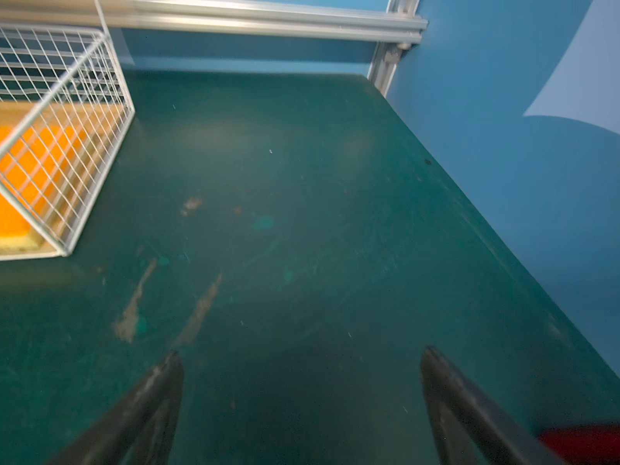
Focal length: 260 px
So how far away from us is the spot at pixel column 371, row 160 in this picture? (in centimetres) Close to 32.3 centimetres.
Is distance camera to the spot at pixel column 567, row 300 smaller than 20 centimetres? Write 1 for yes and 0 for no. 0
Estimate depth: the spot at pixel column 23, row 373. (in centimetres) 14.6 centimetres.
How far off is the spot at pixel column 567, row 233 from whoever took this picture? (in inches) I'd estimate 9.7 inches.
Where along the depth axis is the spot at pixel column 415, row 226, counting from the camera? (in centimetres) Around 26.9 centimetres.
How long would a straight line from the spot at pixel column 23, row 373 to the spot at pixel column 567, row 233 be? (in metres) Roughly 0.411 metres in a straight line.
